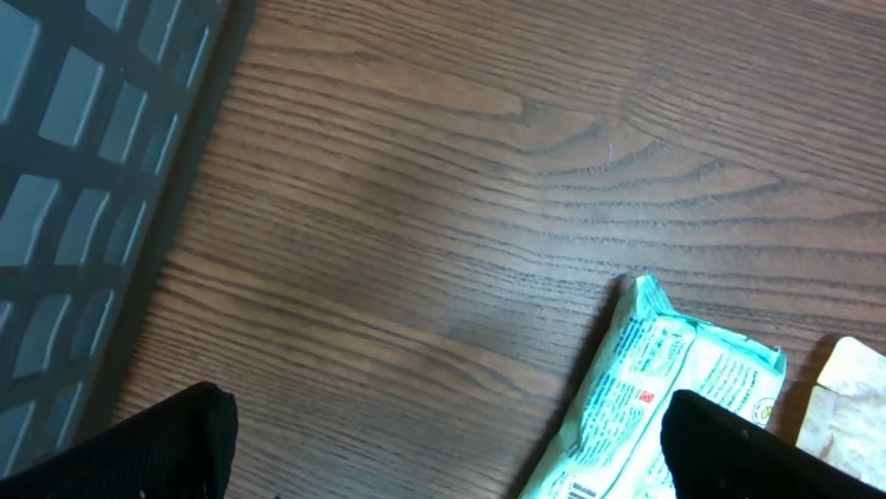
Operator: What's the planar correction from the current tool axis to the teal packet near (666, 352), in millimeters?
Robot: 91 millimeters right, then 46 millimeters down
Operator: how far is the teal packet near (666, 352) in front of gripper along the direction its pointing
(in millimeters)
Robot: approx. 76 millimeters
